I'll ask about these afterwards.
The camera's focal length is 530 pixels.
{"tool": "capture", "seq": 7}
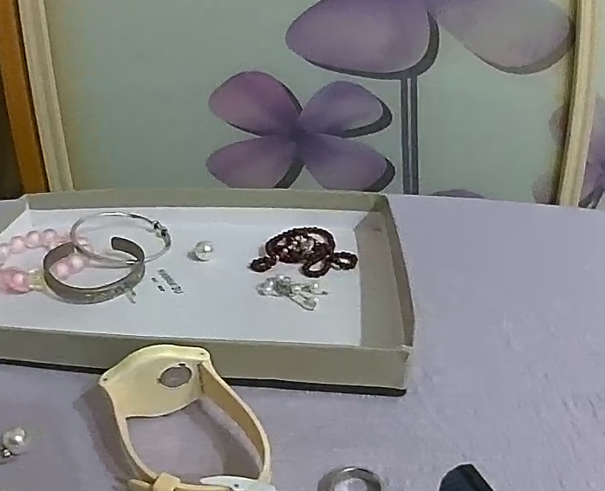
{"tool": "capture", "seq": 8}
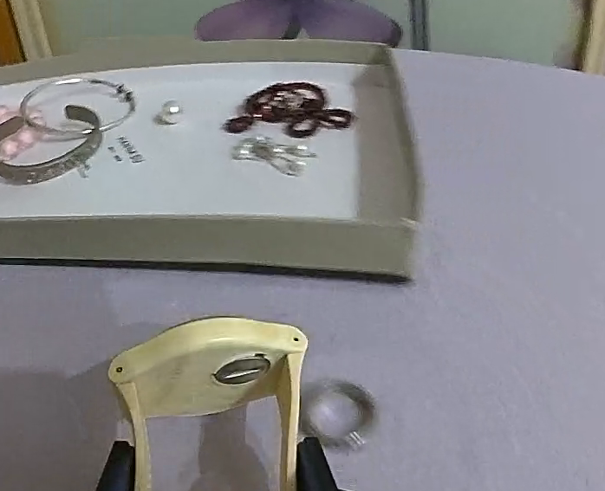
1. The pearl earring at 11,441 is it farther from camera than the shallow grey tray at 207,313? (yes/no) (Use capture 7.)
No.
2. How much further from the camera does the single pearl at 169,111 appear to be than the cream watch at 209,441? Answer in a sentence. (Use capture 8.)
The single pearl at 169,111 is more remote from the camera than the cream watch at 209,441 by 15 centimeters.
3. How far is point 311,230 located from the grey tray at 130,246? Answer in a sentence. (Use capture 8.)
The distance of point 311,230 from the grey tray at 130,246 is about 7 centimeters.
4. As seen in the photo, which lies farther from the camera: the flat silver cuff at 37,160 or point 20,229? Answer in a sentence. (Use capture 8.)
Depth comparison of the flat silver cuff at 37,160 and point 20,229: the farther is the flat silver cuff at 37,160.
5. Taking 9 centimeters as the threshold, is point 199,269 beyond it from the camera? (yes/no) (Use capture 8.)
Yes.
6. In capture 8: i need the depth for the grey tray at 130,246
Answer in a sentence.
The image puts the grey tray at 130,246 at a depth of 19 centimeters.
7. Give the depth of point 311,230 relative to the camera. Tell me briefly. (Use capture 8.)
The z-distance from the camera to point 311,230 is 18 centimeters.
